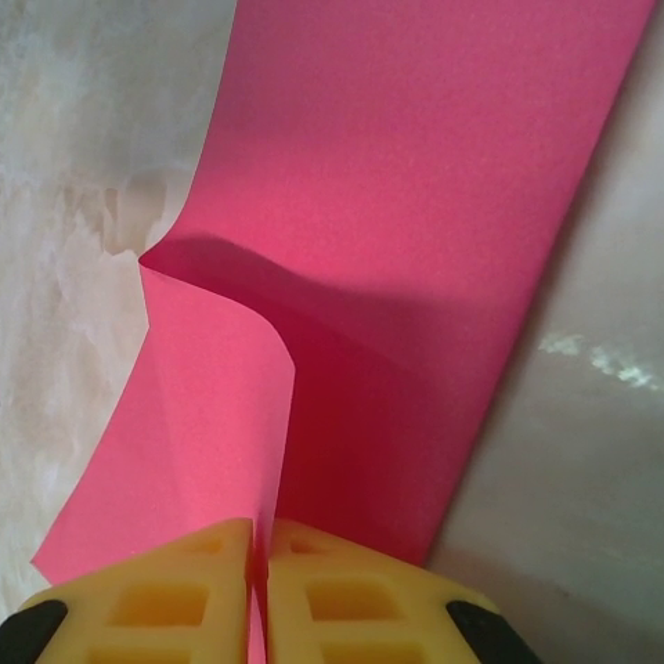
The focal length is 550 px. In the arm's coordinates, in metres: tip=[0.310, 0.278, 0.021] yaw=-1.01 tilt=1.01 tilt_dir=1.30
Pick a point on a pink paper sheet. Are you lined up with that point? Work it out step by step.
Pink paper sheet: pixel (399, 148)
Spot straight below the gripper: (295, 538)
Error right in the picture ≈ 0.031 m
Error up in the picture ≈ 0.062 m
Picture right, in the arm's axes = (cos(yaw), sin(yaw)) = (cos(-1.01), sin(-1.01)) = (0.532, -0.847)
Picture up, in the arm's axes = (-sin(yaw), cos(yaw)) = (0.847, 0.532)
Move = error right × picture right + error up × picture up = 0.031 × (0.532, -0.847) + 0.062 × (0.847, 0.532) = (0.069, 0.007) m
Goal = tip + move = (0.310, 0.278) + (0.069, 0.007) = (0.379, 0.285) m
Distance to move = √(0.069² + 0.007²) = 0.069 m
Lined up (within 0.02 m)? 0.069 ≥ 0.02, so no
